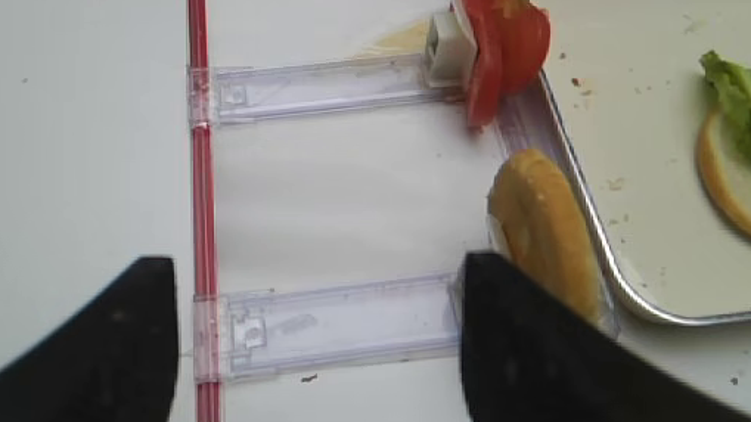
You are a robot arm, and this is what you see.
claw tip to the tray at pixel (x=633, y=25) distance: 368 millimetres
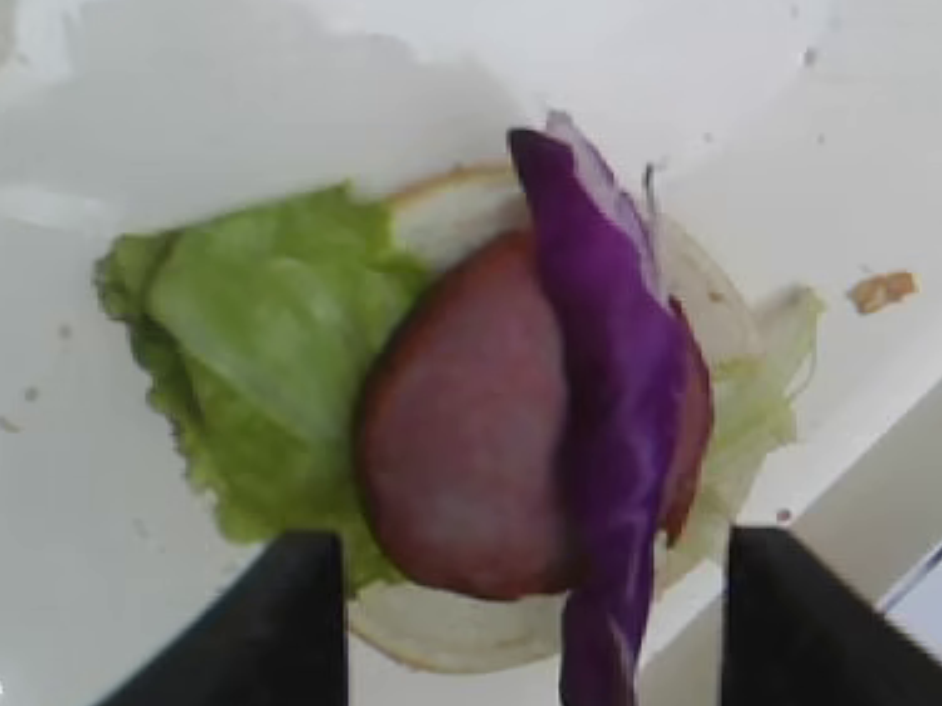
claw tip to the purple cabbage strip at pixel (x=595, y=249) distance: 72 millimetres
